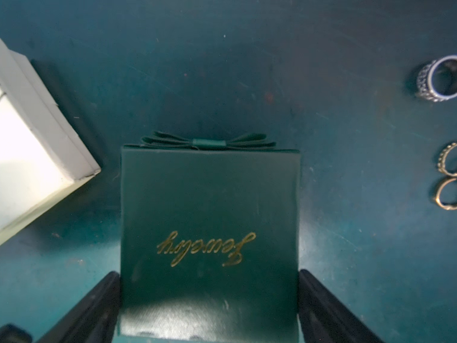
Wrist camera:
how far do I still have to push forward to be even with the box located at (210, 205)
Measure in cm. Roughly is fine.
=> Around 1 centimeter to go.
